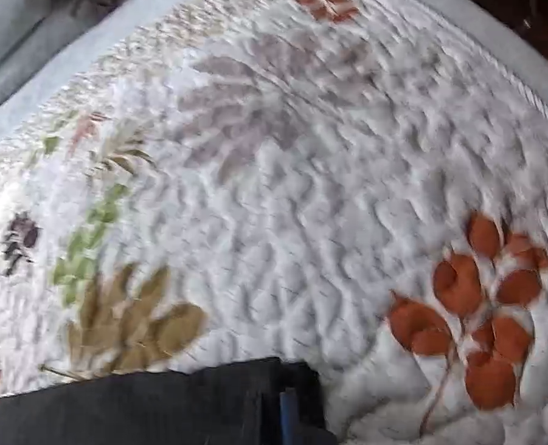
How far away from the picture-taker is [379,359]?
0.417ft

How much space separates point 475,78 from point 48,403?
31.8 centimetres

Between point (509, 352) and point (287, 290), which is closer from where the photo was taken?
point (509, 352)

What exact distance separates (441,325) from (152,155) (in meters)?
0.225

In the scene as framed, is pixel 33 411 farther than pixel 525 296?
Yes

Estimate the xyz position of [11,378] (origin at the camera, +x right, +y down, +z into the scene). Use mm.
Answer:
(-201, 106, 213)

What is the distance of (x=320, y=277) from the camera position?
0.155 m

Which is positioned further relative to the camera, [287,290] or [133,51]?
[133,51]

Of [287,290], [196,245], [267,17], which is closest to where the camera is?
[287,290]

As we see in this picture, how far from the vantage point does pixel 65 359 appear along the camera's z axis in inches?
7.70

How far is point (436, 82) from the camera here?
206mm

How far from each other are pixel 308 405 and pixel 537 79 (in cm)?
23.5

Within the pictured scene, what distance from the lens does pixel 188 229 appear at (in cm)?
20.4

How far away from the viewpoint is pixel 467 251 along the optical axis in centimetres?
14.0

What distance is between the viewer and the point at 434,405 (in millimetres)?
110

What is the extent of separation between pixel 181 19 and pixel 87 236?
14.37 inches

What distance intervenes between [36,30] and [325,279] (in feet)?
3.132

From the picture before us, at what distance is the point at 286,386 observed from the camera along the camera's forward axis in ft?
0.420

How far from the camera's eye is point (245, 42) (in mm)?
322

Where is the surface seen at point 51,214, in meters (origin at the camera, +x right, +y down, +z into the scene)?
(-0.201, -0.017, 0.299)

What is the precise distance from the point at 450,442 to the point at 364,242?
0.292ft

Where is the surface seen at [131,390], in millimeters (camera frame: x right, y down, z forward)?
(-67, 76, 152)

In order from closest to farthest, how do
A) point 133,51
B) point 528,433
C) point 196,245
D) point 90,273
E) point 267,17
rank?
1. point 528,433
2. point 196,245
3. point 90,273
4. point 267,17
5. point 133,51
